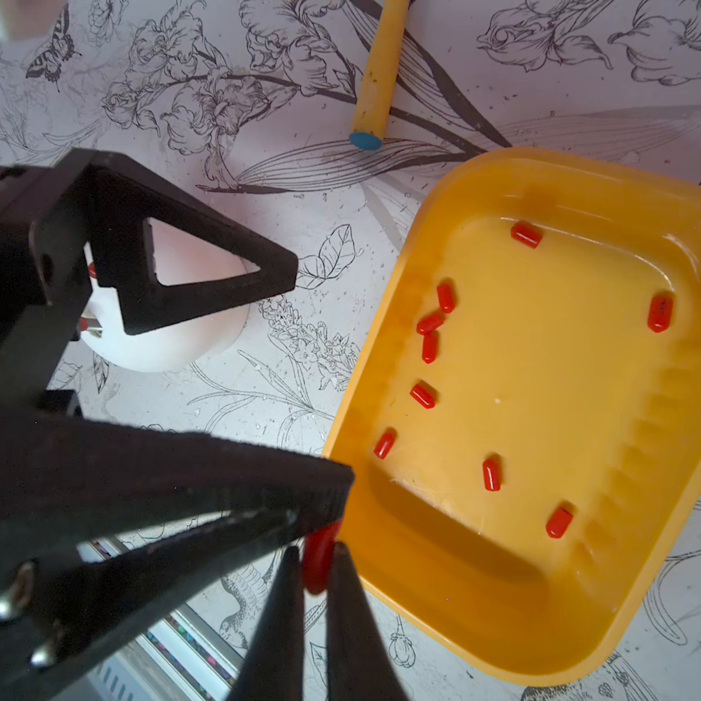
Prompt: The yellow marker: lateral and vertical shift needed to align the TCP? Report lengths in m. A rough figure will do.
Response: 0.04 meters to the right, 0.11 meters up

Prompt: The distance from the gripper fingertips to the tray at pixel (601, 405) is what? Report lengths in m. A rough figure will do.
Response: 0.23 meters

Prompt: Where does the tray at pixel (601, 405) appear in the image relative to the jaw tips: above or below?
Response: Above

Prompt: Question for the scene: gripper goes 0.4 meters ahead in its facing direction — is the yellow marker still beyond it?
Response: No

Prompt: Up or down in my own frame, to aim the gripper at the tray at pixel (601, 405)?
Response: Down

